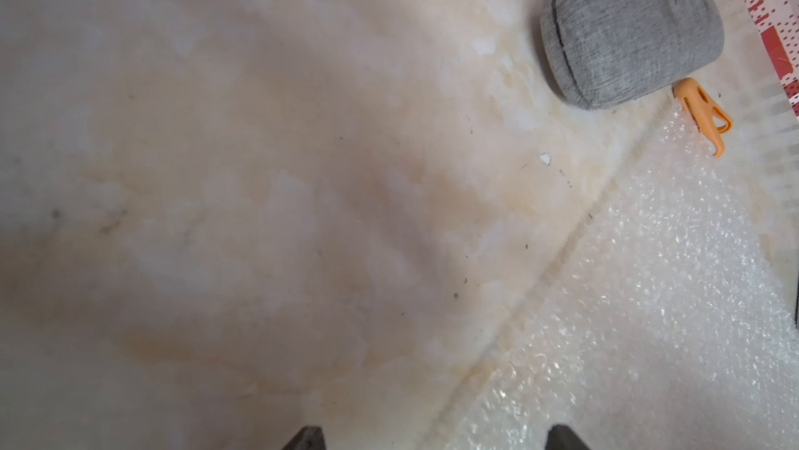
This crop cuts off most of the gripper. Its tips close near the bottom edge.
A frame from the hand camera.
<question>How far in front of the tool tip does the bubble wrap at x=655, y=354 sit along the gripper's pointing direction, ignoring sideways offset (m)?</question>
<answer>0.093</answer>
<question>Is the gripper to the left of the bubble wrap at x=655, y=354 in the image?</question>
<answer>Yes</answer>
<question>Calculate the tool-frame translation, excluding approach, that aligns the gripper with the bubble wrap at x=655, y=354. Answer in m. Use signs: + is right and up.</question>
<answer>(0.136, -0.054)</answer>
